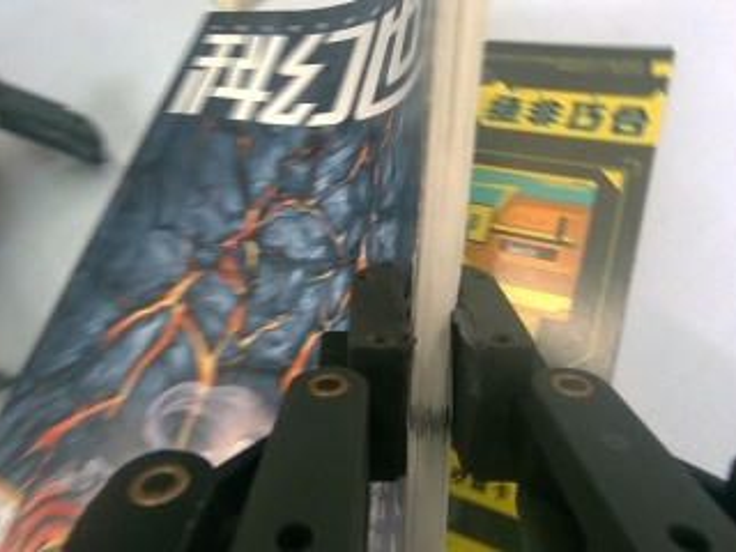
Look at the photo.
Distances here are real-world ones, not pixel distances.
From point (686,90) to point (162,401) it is 8 inches.
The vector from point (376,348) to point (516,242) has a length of 3 inches.
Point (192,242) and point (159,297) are 1 inch apart.
